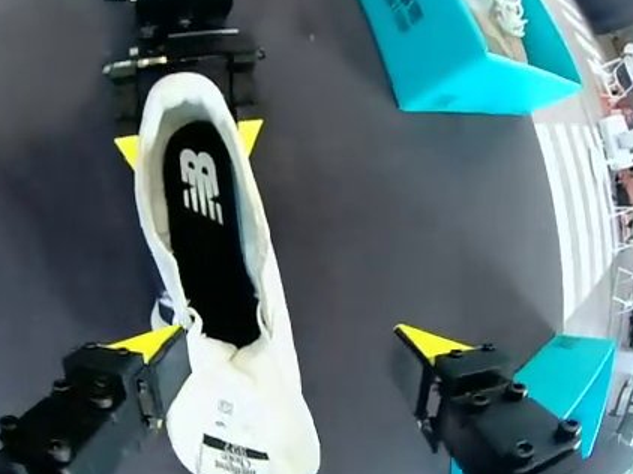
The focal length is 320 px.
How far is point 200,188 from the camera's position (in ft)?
0.744

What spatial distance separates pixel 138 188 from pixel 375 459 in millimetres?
382

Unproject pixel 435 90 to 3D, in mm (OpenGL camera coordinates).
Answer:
(127, 149, -288)

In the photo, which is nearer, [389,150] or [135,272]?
[135,272]

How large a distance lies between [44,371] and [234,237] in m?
0.240

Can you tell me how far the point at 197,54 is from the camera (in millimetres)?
204

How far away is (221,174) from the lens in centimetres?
22.6

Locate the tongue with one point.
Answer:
[242,422]

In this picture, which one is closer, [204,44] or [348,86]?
[204,44]

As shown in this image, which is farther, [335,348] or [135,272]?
[335,348]

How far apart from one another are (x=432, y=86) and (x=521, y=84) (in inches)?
5.06

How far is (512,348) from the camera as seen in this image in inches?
15.69

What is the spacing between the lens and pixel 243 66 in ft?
0.735

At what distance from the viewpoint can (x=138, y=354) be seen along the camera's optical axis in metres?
0.080

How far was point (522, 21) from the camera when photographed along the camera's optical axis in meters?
0.332

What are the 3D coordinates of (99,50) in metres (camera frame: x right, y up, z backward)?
(-0.222, 0.191, -0.227)

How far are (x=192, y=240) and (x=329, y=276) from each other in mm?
134

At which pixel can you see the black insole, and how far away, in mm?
(212,222), 229 mm

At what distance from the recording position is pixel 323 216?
30.2 centimetres
